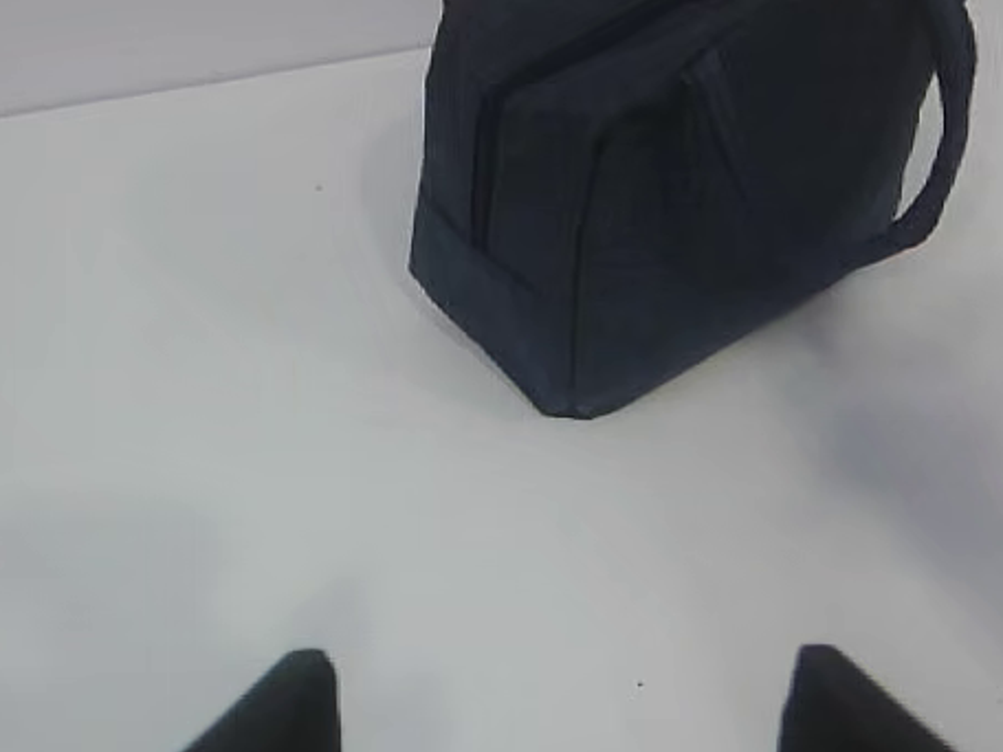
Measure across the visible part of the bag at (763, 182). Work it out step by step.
Physical size ~ 22.7 cm
Edges: (421, 182), (953, 182)
Size in pixels = 953 - 421 = 532 px
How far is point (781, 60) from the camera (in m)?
0.418
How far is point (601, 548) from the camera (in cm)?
47.2
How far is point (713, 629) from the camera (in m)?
0.447
